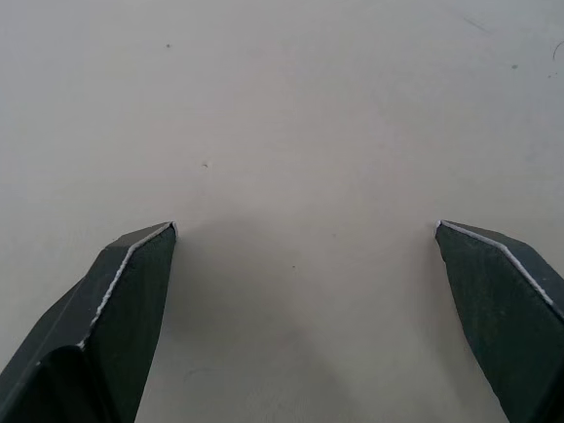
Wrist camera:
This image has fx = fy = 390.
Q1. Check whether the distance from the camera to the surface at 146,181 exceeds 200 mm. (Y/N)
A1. N

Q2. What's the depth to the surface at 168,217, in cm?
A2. 11.1 cm

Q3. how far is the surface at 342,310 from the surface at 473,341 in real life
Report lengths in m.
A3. 0.030 m

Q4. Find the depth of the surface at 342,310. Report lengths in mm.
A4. 98 mm

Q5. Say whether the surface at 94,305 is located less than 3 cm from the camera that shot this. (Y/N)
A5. N

